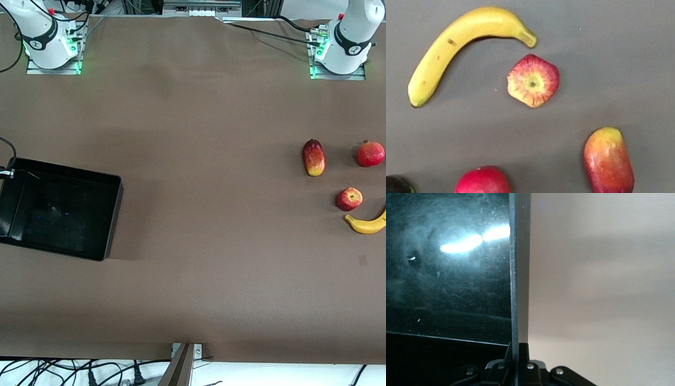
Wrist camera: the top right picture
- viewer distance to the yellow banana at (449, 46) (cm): 52.9
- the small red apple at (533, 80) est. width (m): 0.062
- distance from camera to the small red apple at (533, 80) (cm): 52.1
